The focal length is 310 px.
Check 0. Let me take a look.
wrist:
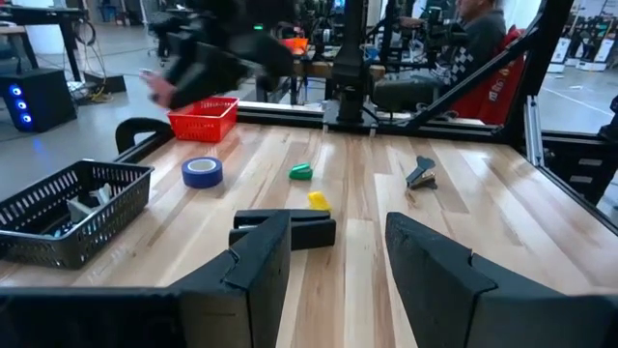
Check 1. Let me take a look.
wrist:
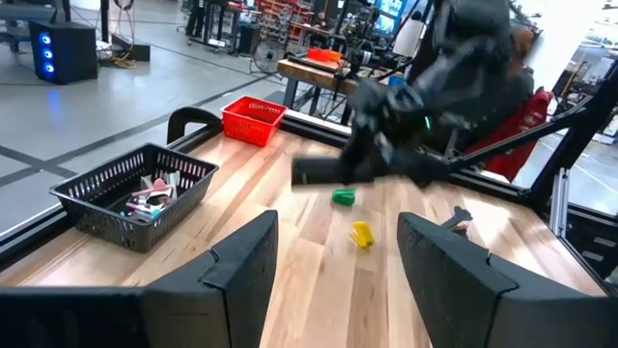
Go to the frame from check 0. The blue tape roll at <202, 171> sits 40.7 centimeters from the gripper's fingertips.
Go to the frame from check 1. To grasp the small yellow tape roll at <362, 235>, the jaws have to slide right.
